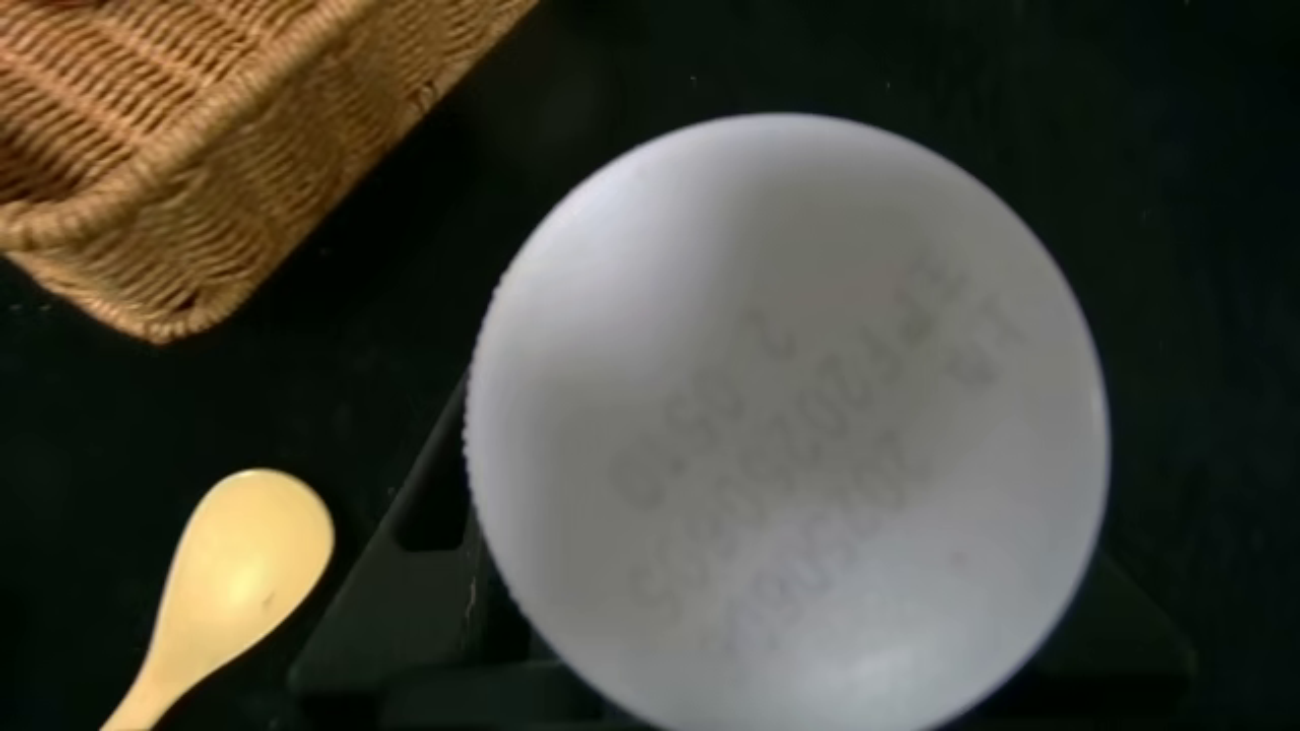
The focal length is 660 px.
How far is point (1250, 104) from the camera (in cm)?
33.2
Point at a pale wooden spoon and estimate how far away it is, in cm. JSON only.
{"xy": [228, 585], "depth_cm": 18.7}
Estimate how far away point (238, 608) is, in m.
0.187
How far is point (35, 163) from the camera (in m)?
0.217
